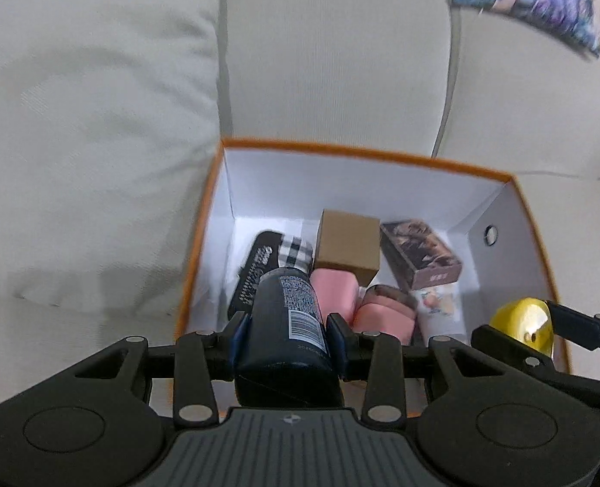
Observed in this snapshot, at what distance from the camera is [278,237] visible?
31.7 cm

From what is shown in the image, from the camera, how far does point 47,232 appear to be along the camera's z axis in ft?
0.73

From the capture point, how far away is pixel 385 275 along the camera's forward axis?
0.32 m

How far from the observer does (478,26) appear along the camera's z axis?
32.3 cm

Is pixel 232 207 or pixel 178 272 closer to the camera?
pixel 178 272

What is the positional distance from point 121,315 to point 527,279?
15.83 inches

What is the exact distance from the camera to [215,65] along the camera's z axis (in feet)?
0.91

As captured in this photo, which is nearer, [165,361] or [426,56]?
[165,361]

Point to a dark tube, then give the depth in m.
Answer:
[290, 326], 0.119 m

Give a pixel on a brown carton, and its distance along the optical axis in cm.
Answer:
(350,244), 29.0 cm

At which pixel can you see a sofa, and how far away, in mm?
(333,63), 345 mm

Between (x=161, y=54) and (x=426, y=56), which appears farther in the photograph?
(x=426, y=56)

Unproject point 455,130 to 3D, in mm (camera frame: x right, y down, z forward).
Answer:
(238, -172, 424)

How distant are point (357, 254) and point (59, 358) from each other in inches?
13.02

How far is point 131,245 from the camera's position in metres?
0.25

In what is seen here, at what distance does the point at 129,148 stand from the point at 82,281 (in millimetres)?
133

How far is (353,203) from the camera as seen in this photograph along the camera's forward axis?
31.9 cm

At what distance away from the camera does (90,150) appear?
0.22m

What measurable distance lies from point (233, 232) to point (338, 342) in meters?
0.24

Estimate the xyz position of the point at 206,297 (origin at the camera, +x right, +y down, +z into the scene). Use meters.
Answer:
(-0.071, 0.041, 0.234)

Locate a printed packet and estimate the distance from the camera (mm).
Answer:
(419, 253), 289 mm

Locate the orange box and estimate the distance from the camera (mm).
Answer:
(359, 152), 260 mm
